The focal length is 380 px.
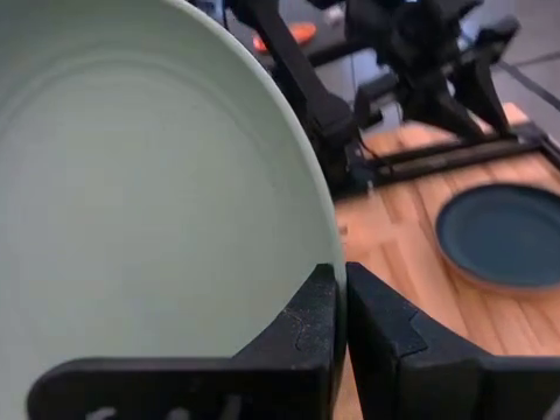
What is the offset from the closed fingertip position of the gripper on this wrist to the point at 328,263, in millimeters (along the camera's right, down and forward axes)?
(-5, -4, -2)

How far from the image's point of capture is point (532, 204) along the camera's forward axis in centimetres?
53.2

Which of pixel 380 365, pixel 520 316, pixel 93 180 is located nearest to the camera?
pixel 380 365

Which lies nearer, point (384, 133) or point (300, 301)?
point (300, 301)

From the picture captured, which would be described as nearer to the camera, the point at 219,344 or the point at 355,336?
the point at 355,336

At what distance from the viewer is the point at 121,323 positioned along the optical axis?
0.497 ft

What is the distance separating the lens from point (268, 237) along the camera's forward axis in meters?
0.126

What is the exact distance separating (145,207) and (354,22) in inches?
13.40

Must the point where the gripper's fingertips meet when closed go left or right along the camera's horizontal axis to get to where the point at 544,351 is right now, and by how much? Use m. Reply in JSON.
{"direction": "right", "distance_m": 0.278}

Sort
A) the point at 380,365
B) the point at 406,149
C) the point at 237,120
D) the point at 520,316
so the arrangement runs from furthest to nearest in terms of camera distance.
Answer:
the point at 406,149 → the point at 520,316 → the point at 237,120 → the point at 380,365

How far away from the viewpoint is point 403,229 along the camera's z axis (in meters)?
0.591

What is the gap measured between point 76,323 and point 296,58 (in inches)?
21.66

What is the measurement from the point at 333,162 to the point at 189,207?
53.1 cm

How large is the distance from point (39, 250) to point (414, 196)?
587 mm

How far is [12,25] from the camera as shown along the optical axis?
136 mm

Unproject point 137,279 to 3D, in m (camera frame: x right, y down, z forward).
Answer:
(-0.055, 0.027, 0.150)

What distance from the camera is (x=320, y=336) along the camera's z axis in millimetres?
64

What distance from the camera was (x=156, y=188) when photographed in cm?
14.3

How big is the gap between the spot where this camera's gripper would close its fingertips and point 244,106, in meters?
0.061

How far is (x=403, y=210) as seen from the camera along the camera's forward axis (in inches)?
24.51

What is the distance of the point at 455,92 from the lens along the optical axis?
370 mm

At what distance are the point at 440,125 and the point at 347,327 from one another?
0.313 metres

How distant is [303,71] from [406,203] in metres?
0.277

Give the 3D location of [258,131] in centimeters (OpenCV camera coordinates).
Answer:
(-0.7, -2.5, 12.2)

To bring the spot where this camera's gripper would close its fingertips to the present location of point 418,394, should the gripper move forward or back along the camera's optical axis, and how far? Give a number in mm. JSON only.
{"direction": "back", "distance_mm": 56}

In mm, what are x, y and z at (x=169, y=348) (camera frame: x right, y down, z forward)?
(-41, 52, 144)

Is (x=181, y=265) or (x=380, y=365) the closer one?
(x=380, y=365)
